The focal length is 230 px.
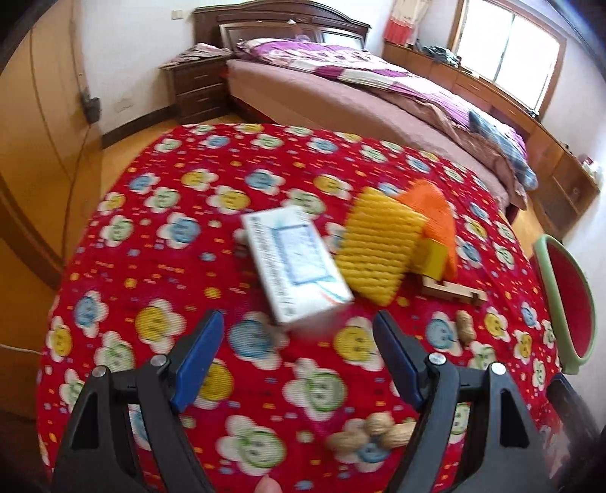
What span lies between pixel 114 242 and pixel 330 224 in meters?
0.208

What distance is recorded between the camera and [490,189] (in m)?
0.525

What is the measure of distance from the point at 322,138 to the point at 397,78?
1498 millimetres

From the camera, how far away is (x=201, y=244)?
0.595 feet

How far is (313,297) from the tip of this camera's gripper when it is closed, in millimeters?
15

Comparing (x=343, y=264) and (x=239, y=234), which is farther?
(x=239, y=234)

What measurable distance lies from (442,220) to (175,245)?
22.9 centimetres

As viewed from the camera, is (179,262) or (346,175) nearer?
(179,262)

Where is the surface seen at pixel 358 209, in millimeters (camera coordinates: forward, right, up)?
(180, 46, 33)

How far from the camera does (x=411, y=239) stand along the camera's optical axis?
16.1 cm

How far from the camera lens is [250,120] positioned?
4.544 feet

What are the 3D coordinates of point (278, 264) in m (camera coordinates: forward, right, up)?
(0.151, -0.014, -0.009)

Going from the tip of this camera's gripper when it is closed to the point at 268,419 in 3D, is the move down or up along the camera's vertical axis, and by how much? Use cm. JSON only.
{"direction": "down", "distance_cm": 6.6}

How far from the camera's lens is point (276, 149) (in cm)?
27.4

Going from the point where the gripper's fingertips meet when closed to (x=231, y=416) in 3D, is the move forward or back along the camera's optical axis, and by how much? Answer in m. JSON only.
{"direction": "back", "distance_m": 0.021}

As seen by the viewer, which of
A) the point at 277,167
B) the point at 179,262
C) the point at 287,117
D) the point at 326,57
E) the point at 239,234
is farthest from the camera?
the point at 326,57

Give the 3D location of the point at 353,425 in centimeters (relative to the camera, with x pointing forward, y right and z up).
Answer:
(11.2, 3.3, -10.9)

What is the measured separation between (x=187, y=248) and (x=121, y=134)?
203.1 centimetres

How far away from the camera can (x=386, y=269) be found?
0.160 m

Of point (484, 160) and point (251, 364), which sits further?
point (484, 160)

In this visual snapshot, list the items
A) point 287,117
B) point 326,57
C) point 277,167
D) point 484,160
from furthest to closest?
point 326,57, point 287,117, point 484,160, point 277,167

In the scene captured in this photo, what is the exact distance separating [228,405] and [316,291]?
92 millimetres

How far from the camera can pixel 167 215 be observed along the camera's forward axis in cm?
19.5

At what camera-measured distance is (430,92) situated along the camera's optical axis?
1.075 metres

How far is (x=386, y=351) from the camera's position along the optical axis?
9.2 cm

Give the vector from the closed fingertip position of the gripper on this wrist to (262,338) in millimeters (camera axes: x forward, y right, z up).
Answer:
(12, -25, -22)

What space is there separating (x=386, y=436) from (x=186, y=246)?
203mm
